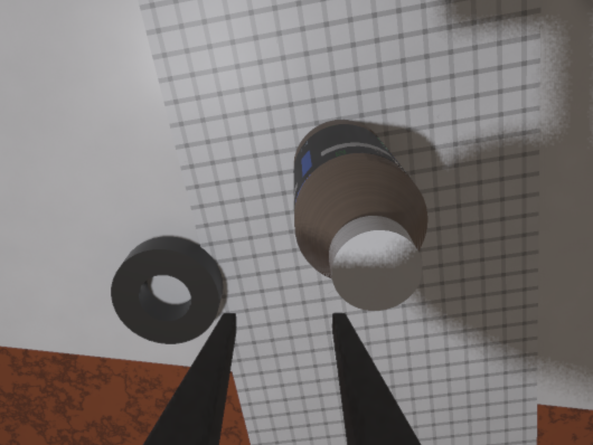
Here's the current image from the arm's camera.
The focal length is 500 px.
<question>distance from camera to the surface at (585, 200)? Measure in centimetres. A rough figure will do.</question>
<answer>Roughly 30 centimetres</answer>
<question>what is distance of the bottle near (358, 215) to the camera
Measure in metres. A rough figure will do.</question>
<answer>Roughly 0.18 metres</answer>
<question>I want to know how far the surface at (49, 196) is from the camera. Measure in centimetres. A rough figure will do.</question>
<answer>Roughly 30 centimetres</answer>
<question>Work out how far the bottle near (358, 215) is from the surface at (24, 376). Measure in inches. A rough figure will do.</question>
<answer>Roughly 53 inches</answer>
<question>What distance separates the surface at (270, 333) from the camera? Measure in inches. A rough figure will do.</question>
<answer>Roughly 13 inches</answer>
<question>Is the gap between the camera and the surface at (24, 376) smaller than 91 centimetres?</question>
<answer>No</answer>
